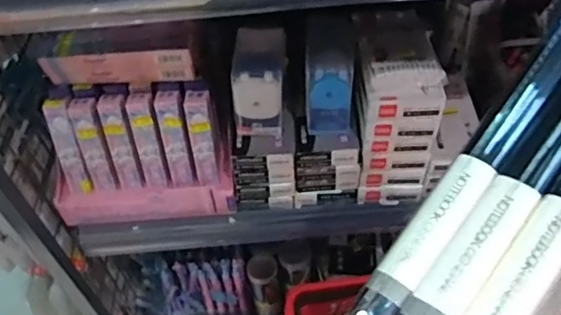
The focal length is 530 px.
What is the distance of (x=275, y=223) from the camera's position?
2.239 feet

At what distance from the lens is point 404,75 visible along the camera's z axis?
543mm

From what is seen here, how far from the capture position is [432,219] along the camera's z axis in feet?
0.731

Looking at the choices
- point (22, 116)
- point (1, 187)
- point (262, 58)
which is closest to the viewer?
point (1, 187)

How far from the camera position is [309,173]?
2.033 ft

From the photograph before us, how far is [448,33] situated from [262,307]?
1.726 feet

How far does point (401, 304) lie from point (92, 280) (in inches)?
25.79

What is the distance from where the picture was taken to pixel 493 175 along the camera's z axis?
9.02 inches

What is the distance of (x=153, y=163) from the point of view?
0.619 m

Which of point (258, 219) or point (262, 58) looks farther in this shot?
point (258, 219)

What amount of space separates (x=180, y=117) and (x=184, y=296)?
0.410 m

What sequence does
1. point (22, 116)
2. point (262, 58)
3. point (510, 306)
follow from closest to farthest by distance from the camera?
point (510, 306), point (262, 58), point (22, 116)

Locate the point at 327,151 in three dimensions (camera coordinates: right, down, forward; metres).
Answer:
(0.052, -0.006, 0.600)

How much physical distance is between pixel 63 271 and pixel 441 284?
56.1 centimetres

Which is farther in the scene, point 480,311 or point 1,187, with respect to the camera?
point 1,187

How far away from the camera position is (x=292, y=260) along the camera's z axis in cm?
86.7

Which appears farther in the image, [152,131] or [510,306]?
[152,131]

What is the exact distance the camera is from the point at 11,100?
0.669 metres

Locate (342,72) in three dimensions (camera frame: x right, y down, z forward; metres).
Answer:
(0.064, -0.088, 0.549)

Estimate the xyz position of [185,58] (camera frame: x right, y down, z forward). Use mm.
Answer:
(-99, -104, 553)

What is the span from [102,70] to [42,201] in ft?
0.654

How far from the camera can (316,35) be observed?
22.40 inches

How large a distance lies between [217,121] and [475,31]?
36.0cm
